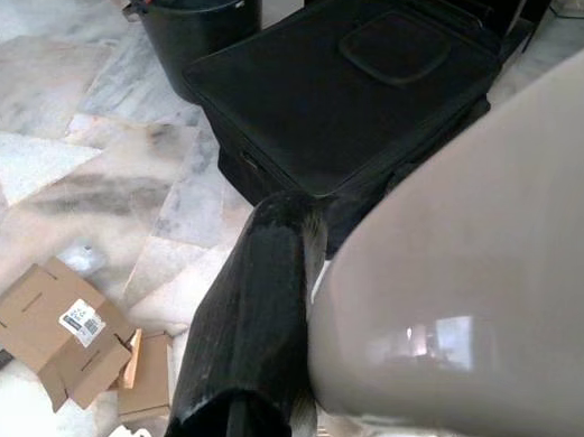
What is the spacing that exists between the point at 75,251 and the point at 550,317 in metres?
0.89

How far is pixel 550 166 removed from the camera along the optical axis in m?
0.06

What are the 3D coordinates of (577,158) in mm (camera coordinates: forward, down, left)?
(60, -8, -39)

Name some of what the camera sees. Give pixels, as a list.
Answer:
- black case (352, 85)

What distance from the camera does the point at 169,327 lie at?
788 mm

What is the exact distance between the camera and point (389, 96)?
73.5 cm

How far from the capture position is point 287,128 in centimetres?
69.3

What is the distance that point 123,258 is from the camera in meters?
0.86

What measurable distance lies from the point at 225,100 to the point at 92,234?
0.39m

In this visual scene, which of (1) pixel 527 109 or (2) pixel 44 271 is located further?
(2) pixel 44 271

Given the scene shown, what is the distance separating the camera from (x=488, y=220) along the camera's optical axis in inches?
2.60

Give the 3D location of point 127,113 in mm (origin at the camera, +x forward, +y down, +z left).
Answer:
(1040, -237, 372)

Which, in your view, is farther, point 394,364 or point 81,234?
point 81,234

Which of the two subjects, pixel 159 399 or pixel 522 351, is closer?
pixel 522 351

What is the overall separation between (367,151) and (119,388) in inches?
20.18

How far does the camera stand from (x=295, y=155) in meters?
0.66

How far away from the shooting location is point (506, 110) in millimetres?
76

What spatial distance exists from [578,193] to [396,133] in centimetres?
65.3
